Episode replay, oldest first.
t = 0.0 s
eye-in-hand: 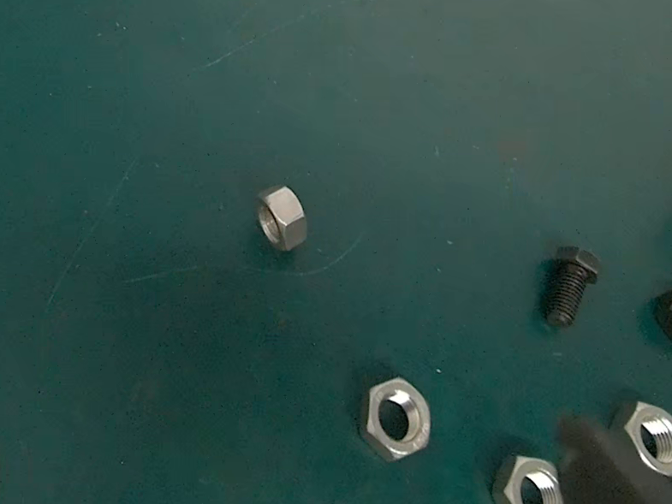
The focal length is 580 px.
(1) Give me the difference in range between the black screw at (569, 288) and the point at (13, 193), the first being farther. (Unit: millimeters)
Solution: 41 mm, approximately.
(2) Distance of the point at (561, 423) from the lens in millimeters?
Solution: It's about 258 mm away.
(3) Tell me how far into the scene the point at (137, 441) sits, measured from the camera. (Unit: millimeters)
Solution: Its depth is about 213 mm.
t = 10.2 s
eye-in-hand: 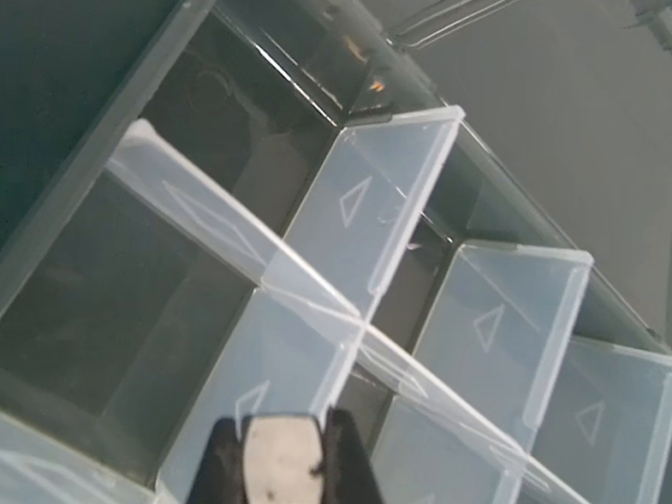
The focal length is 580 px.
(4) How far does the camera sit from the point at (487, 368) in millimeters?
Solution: About 208 mm.
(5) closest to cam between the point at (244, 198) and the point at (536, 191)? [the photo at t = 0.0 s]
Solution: Looks like the point at (244, 198).
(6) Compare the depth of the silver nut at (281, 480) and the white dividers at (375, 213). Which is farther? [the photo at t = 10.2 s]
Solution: Looks like the white dividers.
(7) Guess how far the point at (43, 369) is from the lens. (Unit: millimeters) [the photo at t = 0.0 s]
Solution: Around 212 mm.
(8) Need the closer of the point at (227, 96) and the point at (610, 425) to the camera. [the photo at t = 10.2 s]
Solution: The point at (227, 96) is the nearer one.
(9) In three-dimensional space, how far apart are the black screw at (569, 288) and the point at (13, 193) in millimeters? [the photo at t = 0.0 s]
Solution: About 243 mm, straight-line.
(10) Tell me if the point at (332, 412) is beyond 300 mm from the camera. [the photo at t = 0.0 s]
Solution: nope
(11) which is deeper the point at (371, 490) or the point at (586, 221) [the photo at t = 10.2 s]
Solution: The point at (586, 221) is deeper.
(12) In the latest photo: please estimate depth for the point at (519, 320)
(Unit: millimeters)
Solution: Around 207 mm.
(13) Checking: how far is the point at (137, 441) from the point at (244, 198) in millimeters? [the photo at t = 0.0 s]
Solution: Looks like 100 mm.
